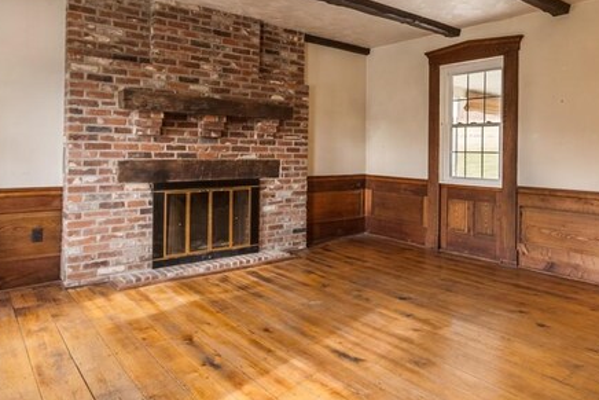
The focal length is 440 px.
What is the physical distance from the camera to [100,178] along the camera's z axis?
3.86 m

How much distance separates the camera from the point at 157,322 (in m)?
3.05

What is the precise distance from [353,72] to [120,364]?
4.80 metres

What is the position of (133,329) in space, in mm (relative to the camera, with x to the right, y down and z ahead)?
(-1113, 864, 2929)

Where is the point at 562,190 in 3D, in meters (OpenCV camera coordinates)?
(2.58, -0.10, 4.39)

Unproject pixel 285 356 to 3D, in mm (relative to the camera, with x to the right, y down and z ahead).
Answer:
(-89, 919, 2601)

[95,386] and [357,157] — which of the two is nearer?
[95,386]

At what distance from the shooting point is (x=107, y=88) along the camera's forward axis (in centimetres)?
382

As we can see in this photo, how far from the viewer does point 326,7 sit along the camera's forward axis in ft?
14.4

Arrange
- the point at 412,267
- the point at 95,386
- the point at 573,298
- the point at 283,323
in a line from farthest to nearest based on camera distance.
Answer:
the point at 412,267
the point at 573,298
the point at 283,323
the point at 95,386

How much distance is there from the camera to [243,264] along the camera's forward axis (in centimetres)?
451

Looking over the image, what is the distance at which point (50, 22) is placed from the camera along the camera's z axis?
3672mm

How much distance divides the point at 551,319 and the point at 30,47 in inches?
183

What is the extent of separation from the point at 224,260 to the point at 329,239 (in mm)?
1752

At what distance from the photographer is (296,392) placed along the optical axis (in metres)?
2.22

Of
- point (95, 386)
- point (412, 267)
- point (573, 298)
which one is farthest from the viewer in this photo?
point (412, 267)

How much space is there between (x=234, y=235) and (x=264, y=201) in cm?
54

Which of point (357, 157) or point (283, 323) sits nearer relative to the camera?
point (283, 323)

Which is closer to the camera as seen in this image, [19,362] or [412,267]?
[19,362]

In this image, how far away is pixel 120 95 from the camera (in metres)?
3.84

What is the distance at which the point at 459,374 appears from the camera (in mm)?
2438

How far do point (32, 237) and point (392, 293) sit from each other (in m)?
3.12

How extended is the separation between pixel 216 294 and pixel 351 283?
1.22 metres
